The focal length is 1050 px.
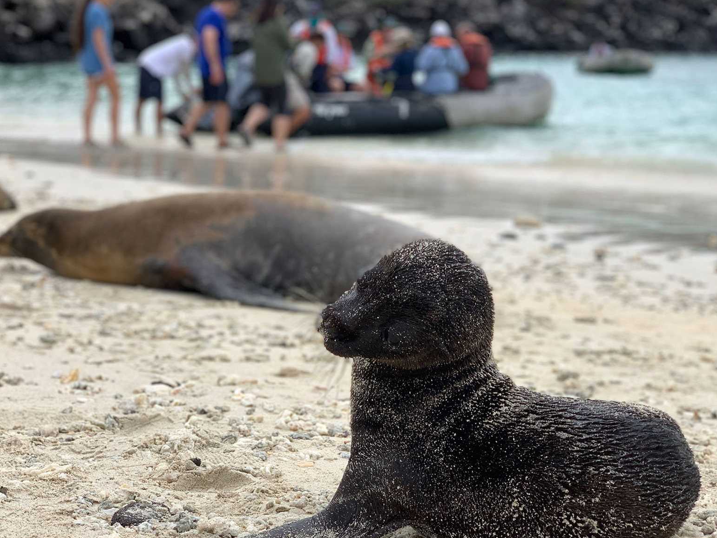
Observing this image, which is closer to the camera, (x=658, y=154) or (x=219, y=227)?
(x=219, y=227)

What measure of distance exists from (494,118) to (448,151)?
12.4 ft

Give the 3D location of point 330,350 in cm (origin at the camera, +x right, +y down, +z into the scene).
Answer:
(-8, 22, 279)

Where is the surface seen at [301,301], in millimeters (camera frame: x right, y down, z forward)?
(-344, 198, 6362)

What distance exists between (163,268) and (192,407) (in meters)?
2.68

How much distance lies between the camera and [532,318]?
5.99 metres

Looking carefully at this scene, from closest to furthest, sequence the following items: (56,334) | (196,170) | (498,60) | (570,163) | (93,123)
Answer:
(56,334), (196,170), (570,163), (93,123), (498,60)

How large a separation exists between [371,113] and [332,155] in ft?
8.27

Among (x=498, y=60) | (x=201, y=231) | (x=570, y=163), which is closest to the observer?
(x=201, y=231)

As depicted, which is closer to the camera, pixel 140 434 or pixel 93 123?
pixel 140 434

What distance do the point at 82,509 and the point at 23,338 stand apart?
7.04 feet

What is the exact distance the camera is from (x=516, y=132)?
20.5m

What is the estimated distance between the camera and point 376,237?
6.48 metres

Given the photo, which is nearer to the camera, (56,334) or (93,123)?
(56,334)

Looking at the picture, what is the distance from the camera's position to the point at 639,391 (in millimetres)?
4559

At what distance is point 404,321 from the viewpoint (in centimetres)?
269

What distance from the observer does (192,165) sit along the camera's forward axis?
13.7m

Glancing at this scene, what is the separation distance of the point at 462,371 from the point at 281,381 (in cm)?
177

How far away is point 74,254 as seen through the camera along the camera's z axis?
22.2 feet

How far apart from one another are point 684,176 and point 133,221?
952cm

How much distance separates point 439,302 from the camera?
2.66 m

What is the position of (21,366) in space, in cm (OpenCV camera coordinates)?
(-140, 41, 437)

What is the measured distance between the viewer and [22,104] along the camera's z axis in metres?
27.1
